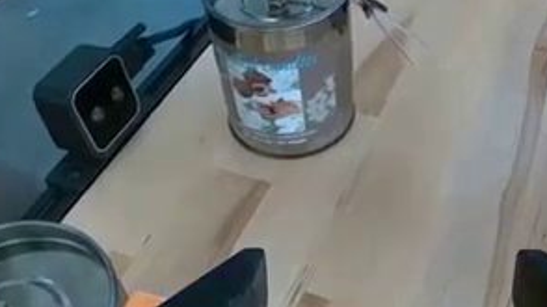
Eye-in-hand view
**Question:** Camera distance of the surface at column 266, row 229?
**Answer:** 316 mm

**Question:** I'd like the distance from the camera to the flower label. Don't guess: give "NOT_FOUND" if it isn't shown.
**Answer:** 318 mm

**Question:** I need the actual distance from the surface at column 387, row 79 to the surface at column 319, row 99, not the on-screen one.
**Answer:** 84 mm

